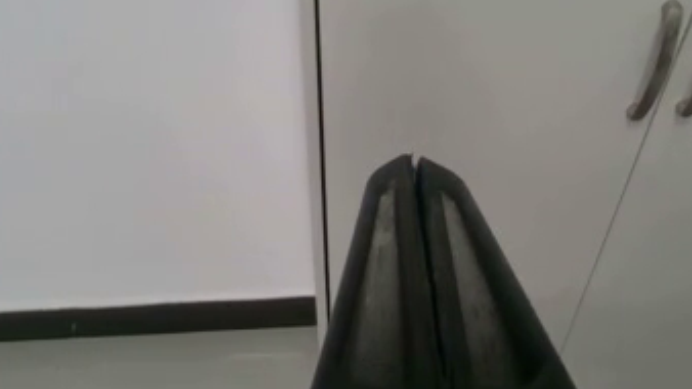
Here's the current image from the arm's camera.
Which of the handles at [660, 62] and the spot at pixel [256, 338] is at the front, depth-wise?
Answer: Should be the handles at [660, 62].
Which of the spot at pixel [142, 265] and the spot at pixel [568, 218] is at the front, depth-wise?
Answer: Should be the spot at pixel [568, 218].
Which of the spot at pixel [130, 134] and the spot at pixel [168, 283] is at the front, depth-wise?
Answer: Should be the spot at pixel [130, 134].
